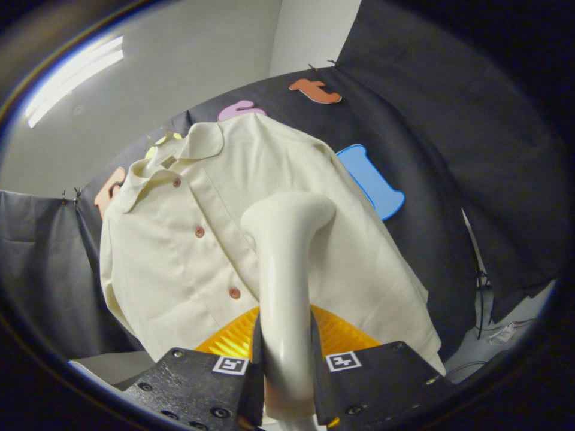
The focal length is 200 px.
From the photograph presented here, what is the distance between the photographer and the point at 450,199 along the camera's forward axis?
538 mm

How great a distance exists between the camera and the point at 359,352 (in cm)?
6.2

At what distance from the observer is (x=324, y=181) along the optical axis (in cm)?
24.4

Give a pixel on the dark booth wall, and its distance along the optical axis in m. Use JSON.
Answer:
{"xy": [438, 149], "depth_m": 0.579}

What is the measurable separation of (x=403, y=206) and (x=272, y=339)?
0.621 m

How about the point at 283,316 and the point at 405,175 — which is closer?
the point at 283,316

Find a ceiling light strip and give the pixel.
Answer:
(75, 79)

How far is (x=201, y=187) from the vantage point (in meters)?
0.256

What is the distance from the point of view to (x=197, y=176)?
26.2 centimetres

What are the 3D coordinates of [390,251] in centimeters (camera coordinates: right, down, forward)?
(11.9, 4.6, 20.0)

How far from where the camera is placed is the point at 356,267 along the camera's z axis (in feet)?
0.665

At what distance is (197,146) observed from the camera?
27.7 cm

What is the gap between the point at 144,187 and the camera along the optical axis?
0.832 ft

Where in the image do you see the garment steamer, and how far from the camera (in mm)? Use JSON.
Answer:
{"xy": [283, 287], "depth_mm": 116}

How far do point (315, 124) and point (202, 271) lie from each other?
72.3 centimetres

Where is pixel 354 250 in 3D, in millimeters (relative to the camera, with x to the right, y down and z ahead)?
(76, 45, 209)

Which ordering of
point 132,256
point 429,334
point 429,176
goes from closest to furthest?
point 429,334, point 132,256, point 429,176

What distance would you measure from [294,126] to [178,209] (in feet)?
2.044

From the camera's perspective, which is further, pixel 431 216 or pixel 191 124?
pixel 191 124

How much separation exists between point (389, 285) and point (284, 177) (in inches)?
7.92

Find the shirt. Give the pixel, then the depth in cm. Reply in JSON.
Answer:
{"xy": [199, 239], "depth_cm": 22.5}
